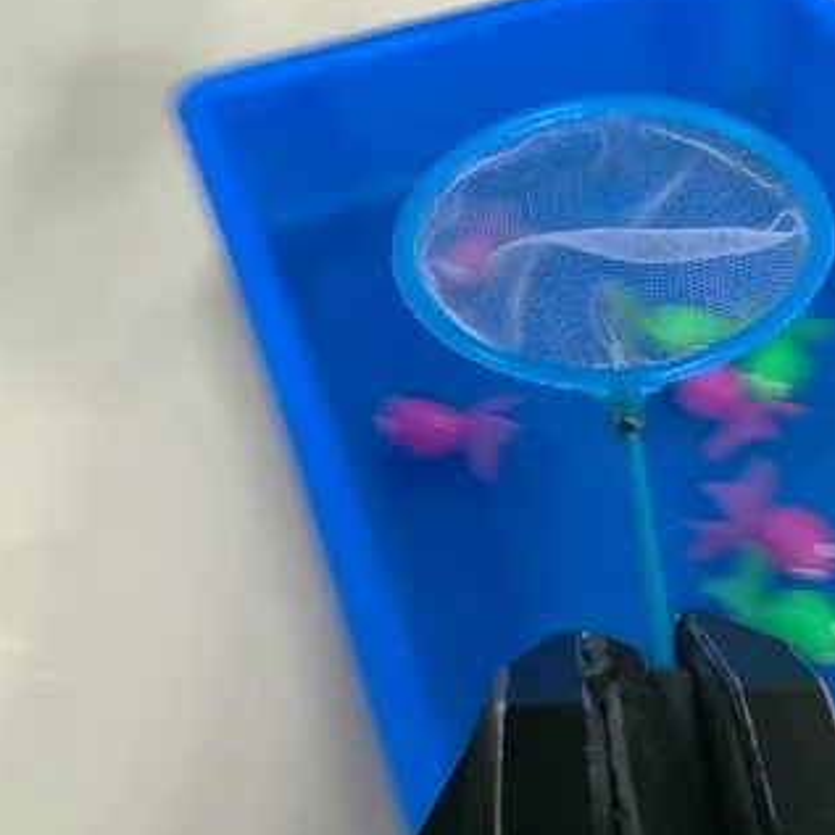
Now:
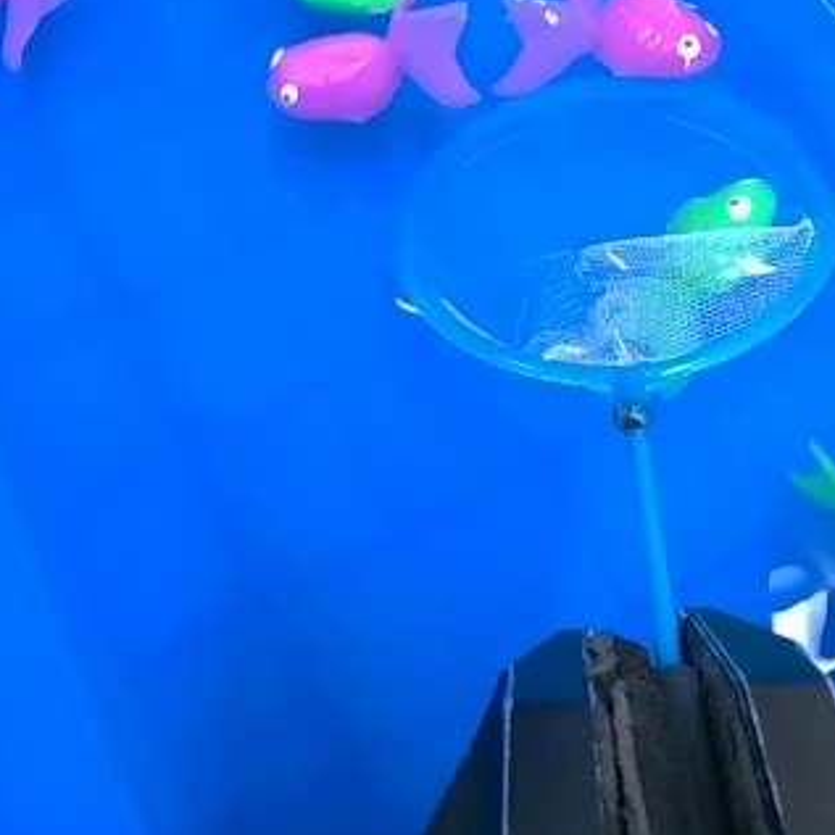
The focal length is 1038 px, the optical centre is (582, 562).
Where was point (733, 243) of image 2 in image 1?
moved
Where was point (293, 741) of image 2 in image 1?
out of view
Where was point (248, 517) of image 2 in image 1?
hidden
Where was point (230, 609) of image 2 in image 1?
hidden
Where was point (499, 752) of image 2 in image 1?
on the gripper
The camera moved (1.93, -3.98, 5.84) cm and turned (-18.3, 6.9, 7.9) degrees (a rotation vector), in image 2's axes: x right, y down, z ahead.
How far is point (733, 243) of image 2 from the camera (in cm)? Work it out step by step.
Match in image 1: it moved, so can't triangulate
Depth by eye ≈ 16.6 cm
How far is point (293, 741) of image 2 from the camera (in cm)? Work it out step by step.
Match in image 1: out of view, so can't triangulate
Depth by eye ≈ 17.0 cm
